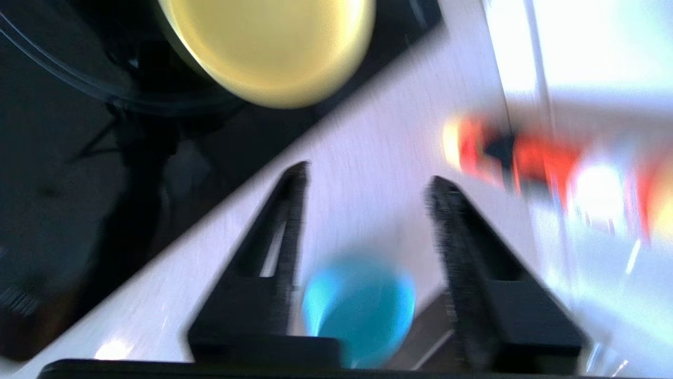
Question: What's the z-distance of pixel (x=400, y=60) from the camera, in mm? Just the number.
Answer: 314

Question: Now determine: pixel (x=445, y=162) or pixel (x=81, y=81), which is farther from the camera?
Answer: pixel (x=445, y=162)

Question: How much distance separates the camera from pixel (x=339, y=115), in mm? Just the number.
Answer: 303

